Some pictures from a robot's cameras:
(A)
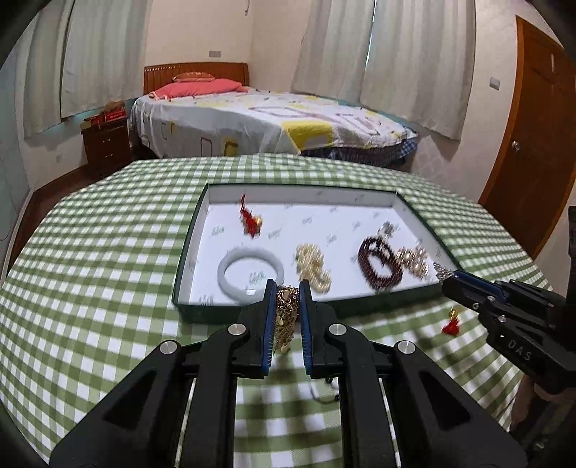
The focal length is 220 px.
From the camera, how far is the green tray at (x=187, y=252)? 207 mm
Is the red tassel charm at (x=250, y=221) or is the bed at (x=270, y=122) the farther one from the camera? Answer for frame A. the bed
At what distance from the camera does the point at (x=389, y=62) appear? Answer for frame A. 1234 mm
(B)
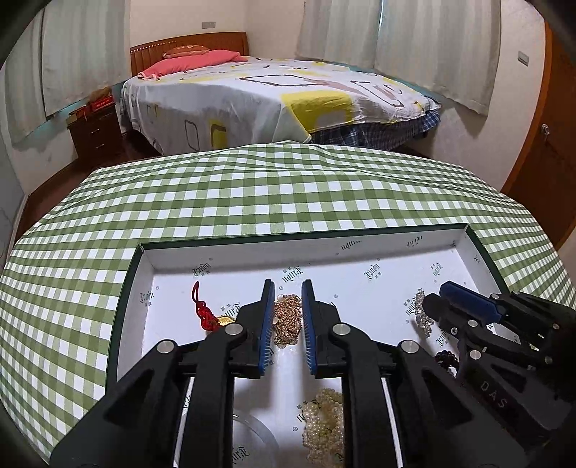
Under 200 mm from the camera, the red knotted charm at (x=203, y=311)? yes
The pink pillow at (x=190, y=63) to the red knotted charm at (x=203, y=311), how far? 1979 mm
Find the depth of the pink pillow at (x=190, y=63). 1288 mm
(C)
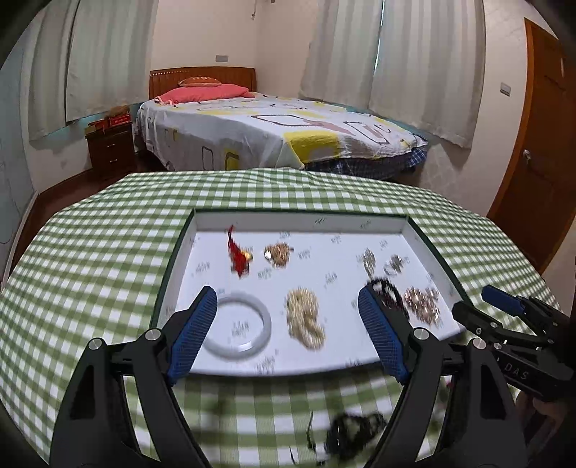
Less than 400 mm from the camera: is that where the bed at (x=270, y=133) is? no
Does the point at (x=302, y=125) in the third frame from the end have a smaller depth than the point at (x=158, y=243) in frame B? no
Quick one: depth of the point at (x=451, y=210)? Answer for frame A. 435 mm
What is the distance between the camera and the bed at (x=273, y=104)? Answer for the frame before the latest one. 367 mm
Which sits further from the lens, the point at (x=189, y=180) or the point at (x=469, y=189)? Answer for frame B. the point at (x=469, y=189)
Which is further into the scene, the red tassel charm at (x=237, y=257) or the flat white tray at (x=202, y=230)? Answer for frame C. the flat white tray
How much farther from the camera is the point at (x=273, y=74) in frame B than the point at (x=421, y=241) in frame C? 333 mm
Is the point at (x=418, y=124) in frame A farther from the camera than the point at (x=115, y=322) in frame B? yes
